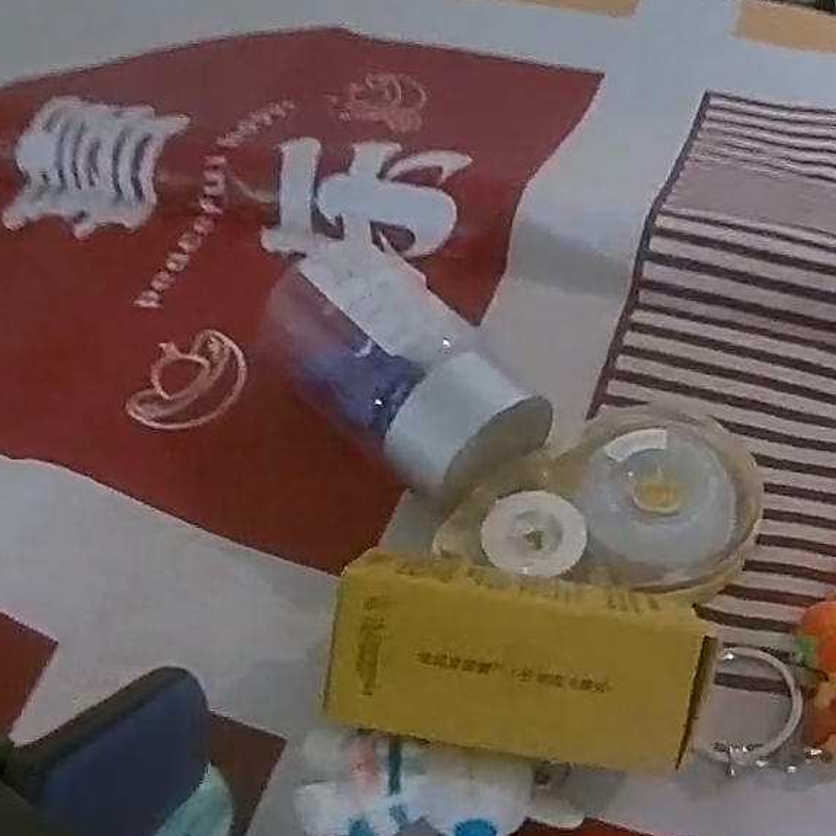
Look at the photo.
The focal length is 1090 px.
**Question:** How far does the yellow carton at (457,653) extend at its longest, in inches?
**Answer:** approximately 2.8 in

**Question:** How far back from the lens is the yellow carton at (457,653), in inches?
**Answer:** approximately 7.8 in

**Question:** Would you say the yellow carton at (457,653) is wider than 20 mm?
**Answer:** yes

